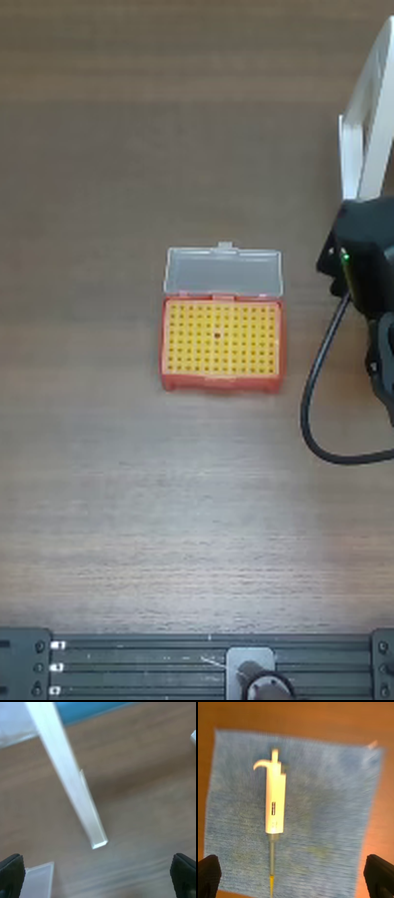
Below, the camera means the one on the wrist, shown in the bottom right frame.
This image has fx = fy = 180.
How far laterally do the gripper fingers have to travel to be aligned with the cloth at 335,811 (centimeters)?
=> Right: 6.9 centimeters
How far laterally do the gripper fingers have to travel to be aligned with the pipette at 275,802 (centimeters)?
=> Left: 3.2 centimeters
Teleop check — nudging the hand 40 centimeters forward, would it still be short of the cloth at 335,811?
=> No
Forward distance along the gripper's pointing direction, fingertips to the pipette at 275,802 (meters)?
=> Approx. 0.180 meters
